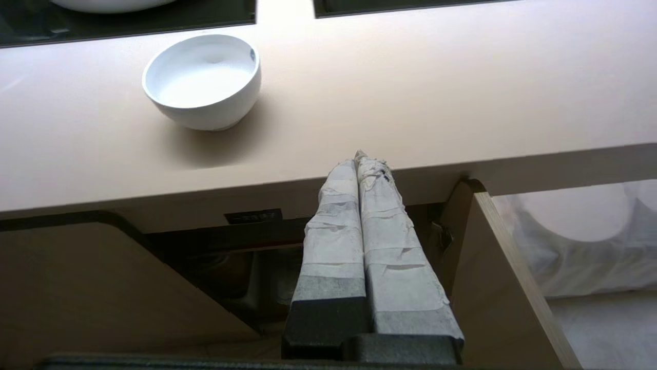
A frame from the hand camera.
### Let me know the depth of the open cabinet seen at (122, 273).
47.0 cm

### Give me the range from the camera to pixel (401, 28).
45.0 cm

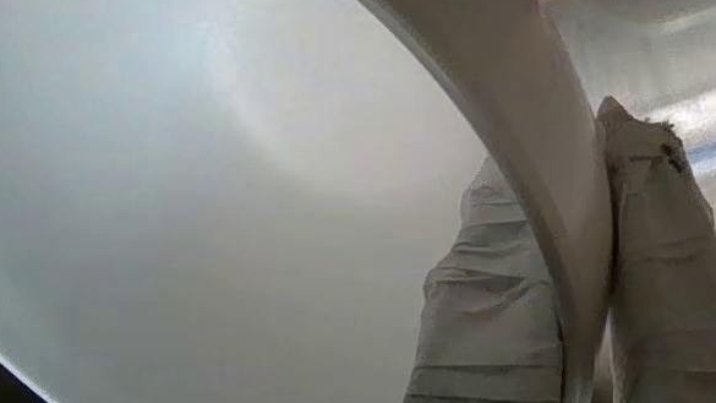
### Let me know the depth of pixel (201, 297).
21.0 cm

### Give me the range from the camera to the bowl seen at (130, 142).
20.2 cm

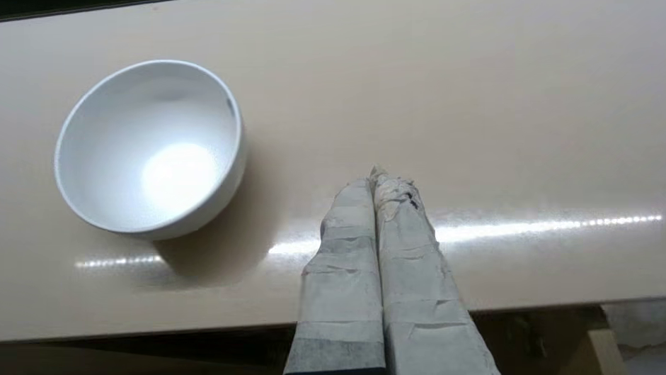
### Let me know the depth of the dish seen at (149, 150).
32.8 cm

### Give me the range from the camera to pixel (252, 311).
29.2 cm

